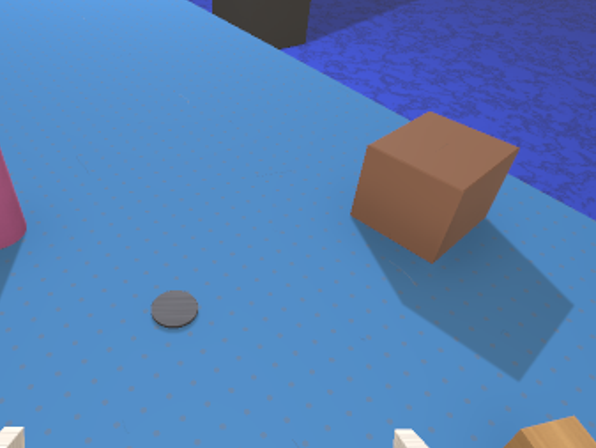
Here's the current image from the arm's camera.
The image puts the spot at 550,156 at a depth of 176.8cm.
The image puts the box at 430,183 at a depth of 28.1cm.
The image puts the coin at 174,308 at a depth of 24.7cm.
